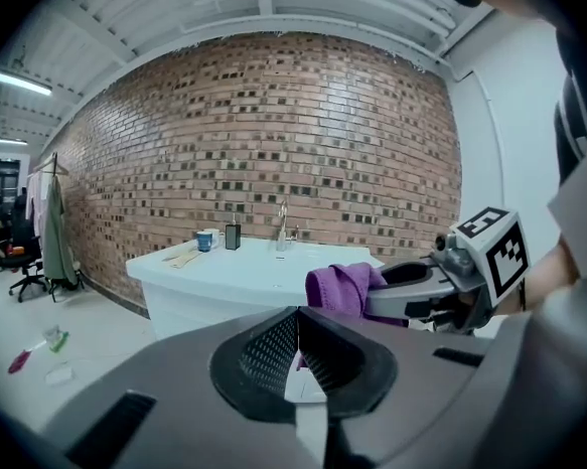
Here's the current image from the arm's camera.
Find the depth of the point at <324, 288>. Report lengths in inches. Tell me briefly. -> The point at <324, 288> is at a depth of 4.8 inches.
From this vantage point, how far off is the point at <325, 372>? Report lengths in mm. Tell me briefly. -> Seen from the camera, the point at <325, 372> lies at a depth of 73 millimeters.
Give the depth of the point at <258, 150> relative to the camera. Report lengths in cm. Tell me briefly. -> The point at <258, 150> has a depth from the camera of 78.0 centimeters.
